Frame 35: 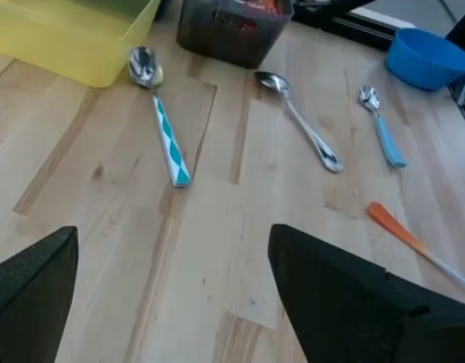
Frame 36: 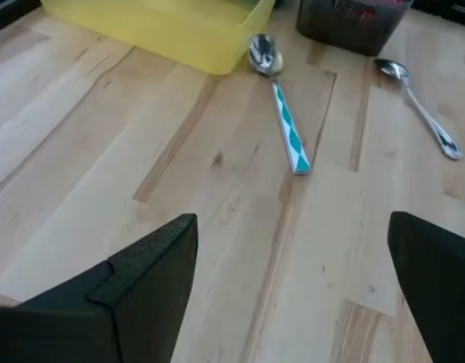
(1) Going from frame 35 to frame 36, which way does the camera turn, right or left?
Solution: Left
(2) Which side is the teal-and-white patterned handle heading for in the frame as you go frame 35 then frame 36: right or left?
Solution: Right
